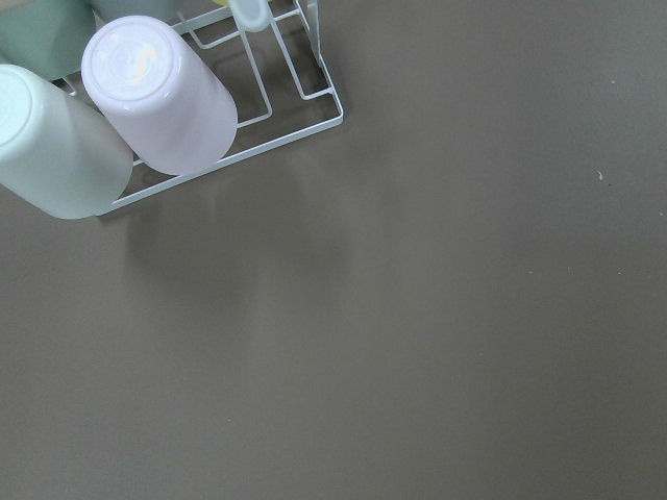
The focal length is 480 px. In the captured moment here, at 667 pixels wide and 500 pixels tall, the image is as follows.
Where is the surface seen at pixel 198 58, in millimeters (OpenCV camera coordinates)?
(-79, -113, 281)

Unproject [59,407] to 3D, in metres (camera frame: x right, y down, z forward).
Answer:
(-0.222, 0.126, 0.391)

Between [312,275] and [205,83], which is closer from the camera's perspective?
[205,83]

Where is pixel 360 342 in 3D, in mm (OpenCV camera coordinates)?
(21, 73, 398)

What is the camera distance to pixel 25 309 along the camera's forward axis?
1.317ft

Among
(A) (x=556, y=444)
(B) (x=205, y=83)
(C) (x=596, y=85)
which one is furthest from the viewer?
(C) (x=596, y=85)

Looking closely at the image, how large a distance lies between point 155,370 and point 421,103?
0.32 m

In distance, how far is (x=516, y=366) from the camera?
396 millimetres

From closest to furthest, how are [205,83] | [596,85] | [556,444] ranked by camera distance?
1. [205,83]
2. [556,444]
3. [596,85]

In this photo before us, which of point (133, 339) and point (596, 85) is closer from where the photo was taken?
point (133, 339)

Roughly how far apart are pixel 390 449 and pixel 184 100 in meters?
0.30

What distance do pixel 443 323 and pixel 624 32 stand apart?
309 mm

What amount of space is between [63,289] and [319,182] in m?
0.23

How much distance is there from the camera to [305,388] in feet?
1.29

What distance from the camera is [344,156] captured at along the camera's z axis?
0.42 metres

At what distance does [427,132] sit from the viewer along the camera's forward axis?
42.0cm

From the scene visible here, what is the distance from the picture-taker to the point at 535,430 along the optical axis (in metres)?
0.39

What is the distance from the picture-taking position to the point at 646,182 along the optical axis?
0.41 m

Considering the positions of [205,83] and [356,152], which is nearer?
[205,83]

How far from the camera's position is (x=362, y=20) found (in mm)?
433

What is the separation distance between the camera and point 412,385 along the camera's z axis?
0.39 m

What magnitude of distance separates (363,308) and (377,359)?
0.141ft

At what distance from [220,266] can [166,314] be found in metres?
0.06
